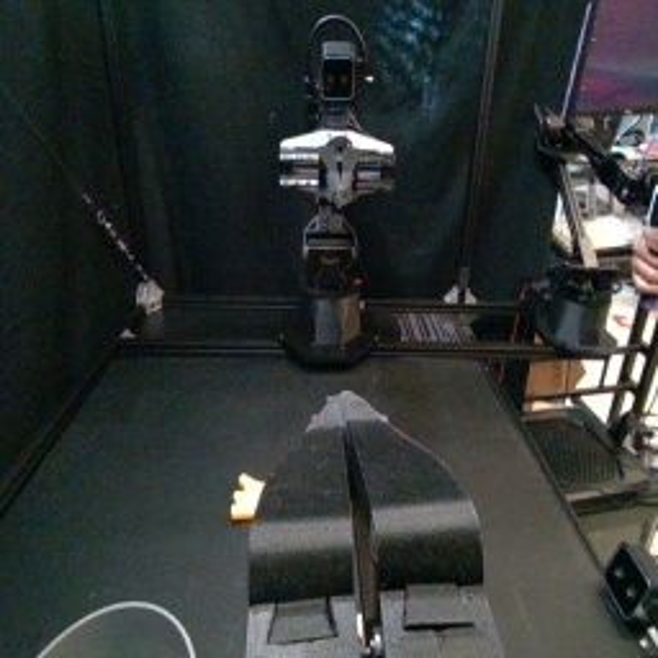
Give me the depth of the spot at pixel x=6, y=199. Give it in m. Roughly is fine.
~0.62 m
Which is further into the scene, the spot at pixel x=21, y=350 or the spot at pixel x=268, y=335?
the spot at pixel x=268, y=335
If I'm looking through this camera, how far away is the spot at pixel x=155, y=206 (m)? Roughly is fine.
~1.04 m
